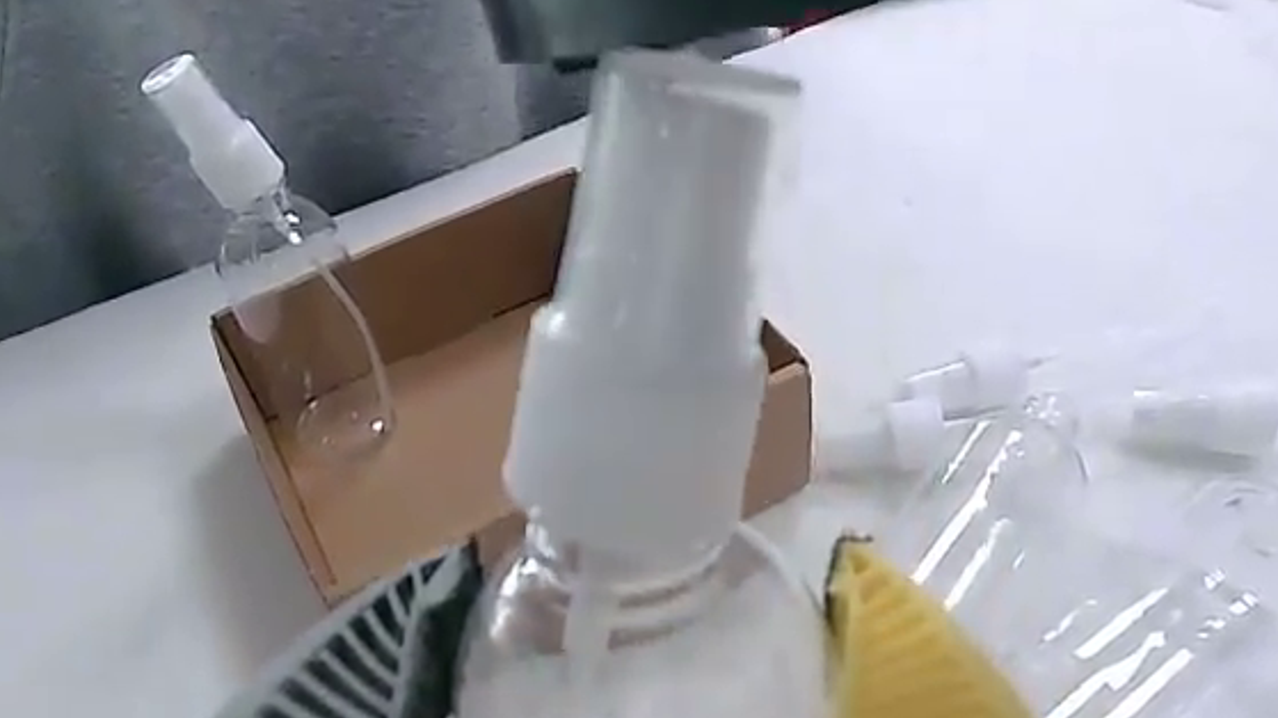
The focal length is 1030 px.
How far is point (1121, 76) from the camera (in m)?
0.478
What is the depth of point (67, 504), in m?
0.383
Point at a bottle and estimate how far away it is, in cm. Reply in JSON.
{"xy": [328, 389], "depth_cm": 37.7}
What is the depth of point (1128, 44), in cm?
49.7
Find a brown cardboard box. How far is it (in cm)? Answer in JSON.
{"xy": [444, 293], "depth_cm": 40.3}
